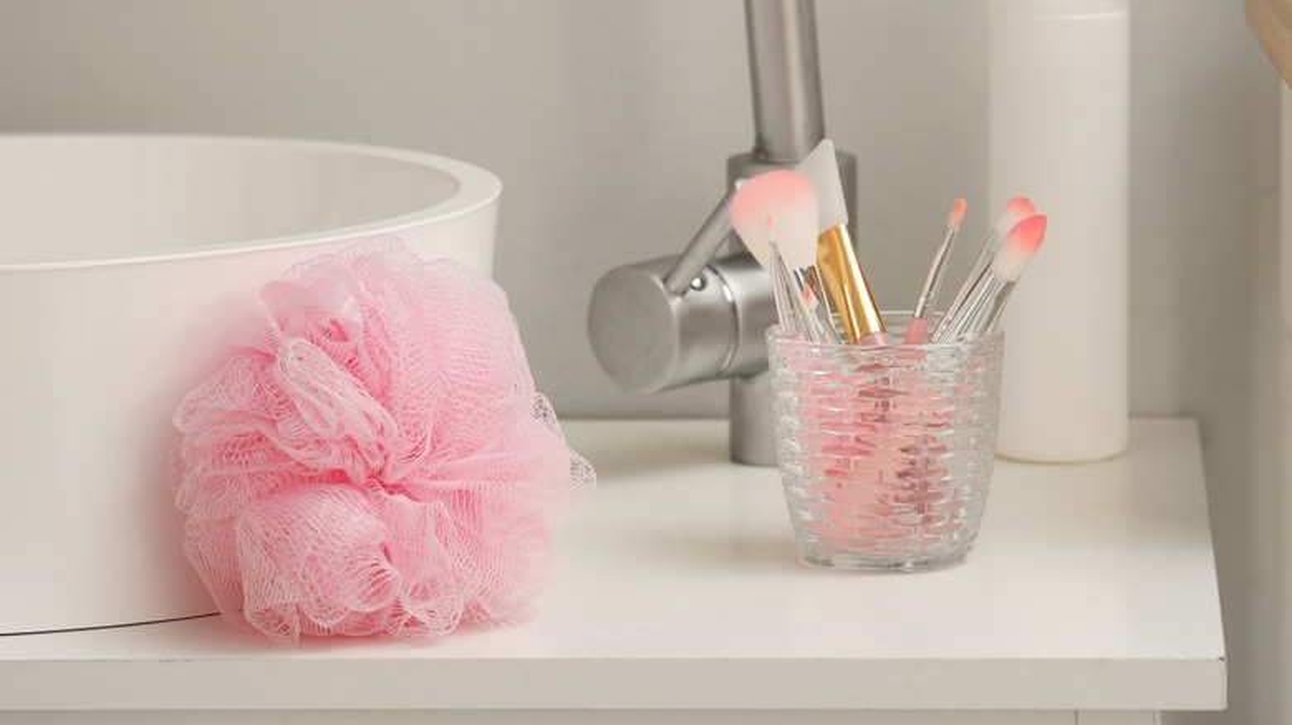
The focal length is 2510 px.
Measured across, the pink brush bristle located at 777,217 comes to 2.9cm.
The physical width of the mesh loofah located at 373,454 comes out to 12.6cm.
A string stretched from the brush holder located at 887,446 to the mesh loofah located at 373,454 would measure 17.9cm.
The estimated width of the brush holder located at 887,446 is 8.8cm.
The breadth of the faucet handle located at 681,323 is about 5.0cm.
